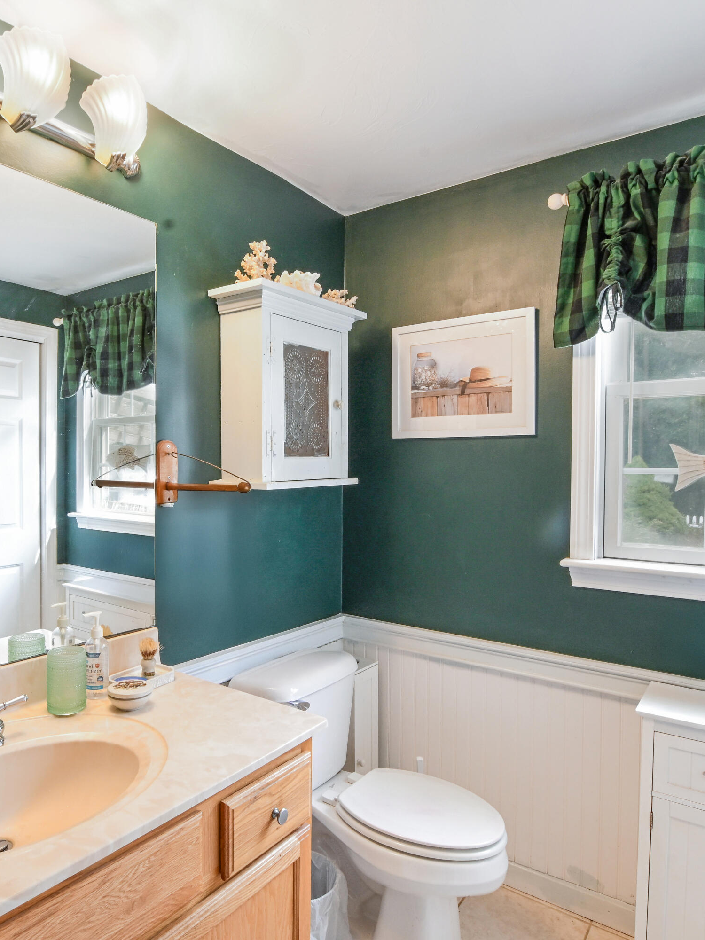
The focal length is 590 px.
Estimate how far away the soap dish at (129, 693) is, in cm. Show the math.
Endpoints: (106, 692), (152, 692)
True span ≈ 10.6 cm
Apparent span = 152 - 106 = 46 px
Depth = focal length * true span / apparent span = 590 * 10.6 / 46 = 136.0 cm
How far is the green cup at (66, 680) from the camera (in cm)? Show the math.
Endpoints: (66, 644), (65, 716)
True span ≈ 16.3 cm
Apparent span = sqrt((66 - 65)^2 + (716 - 644)^2) = 72 px
Depth = focal length * true span / apparent span = 590 * 16.3 / 72 = 133.6 cm
